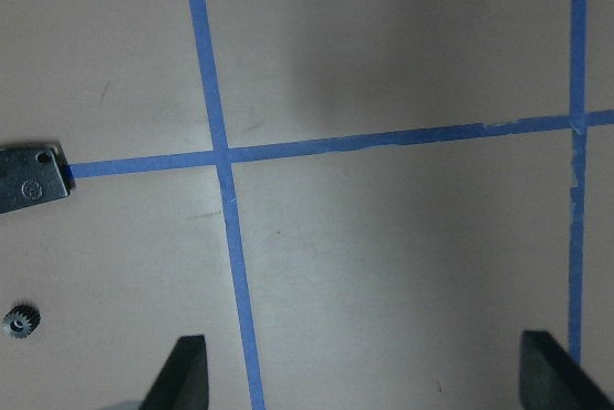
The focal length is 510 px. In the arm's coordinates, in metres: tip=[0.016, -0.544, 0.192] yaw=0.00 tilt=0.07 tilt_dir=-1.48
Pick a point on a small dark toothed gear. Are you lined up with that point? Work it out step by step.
Small dark toothed gear: at (21, 321)
Spot straight below the gripper: (338, 191)
Offset right in the picture ≈ -0.227 m
Offset up in the picture ≈ -0.087 m
Picture right, in the arm's axes = (cos(yaw), sin(yaw)) = (cos(0.00), sin(0.00)) = (1.000, 0.000)
Picture up, in the arm's axes = (-sin(yaw), cos(yaw)) = (0.000, 1.000)
Move = offset right × picture right + offset up × picture up = -0.227 × (1.000, 0.000) + (-0.087) × (0.000, 1.000) = (-0.227, -0.087) m
Target = tip + move = (0.016, -0.544) + (-0.227, -0.087) = (-0.211, -0.631) m
Length of the move = √((-0.227)² + (-0.087)²) = 0.243 m
Lined up (within 0.02 m)? 0.243 ≥ 0.02, so no
